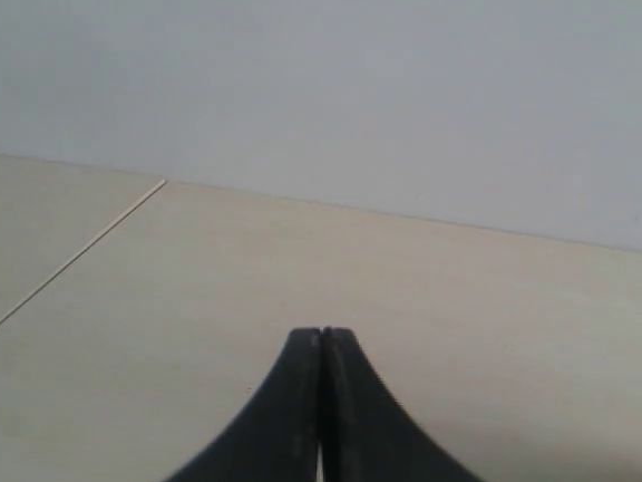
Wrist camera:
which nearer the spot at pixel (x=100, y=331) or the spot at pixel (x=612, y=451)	The spot at pixel (x=612, y=451).
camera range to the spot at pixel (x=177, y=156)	75.1 cm.
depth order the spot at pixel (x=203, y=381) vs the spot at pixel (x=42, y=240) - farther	The spot at pixel (x=42, y=240).
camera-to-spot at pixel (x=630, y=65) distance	58.4 cm.
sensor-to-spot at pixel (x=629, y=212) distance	66.4 cm.
